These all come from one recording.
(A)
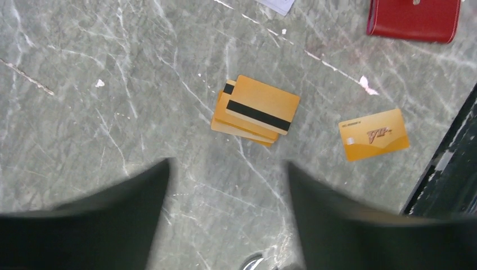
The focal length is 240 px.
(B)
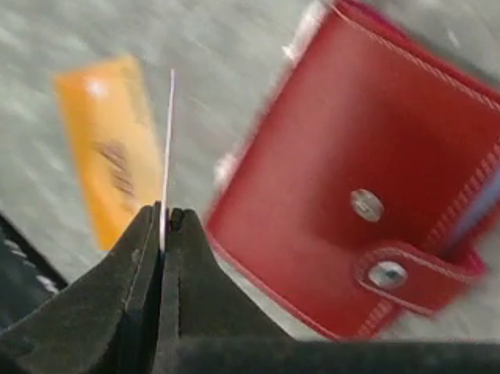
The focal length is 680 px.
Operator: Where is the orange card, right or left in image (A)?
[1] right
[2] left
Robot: 1
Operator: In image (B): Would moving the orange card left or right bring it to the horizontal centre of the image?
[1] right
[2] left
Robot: 1
